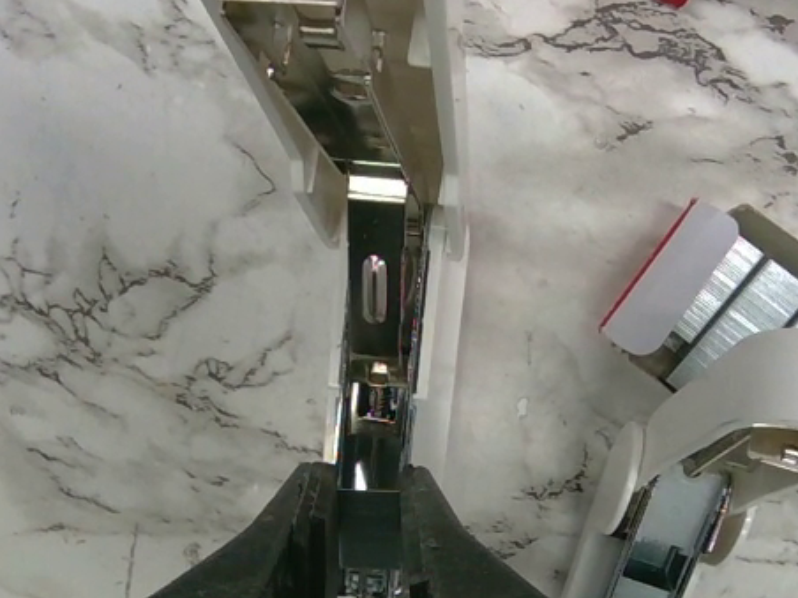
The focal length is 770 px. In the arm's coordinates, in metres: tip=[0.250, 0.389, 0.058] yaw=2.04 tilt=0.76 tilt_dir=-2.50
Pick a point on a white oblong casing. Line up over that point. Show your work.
White oblong casing: pixel (597, 553)
Spot straight below the gripper: (372, 478)
Error right in the image ≈ 0.046 m
Error up in the image ≈ -0.024 m
Image right, in the arm's axes = (cos(yaw), sin(yaw)) = (cos(2.04), sin(2.04)) = (-0.452, 0.892)
Image up, in the arm's axes = (-sin(yaw), cos(yaw)) = (-0.892, -0.452)
Move = error right × image right + error up × image up = 0.046 × (-0.452, 0.892) + (-0.024) × (-0.892, -0.452) = (0.001, 0.052) m
Goal = tip + move = (0.250, 0.389) + (0.001, 0.052) = (0.251, 0.441) m
Length of the move = √(0.001² + 0.052²) = 0.052 m
Lined up to begin with (within 0.02 m)? 0.052 ≥ 0.02, so no
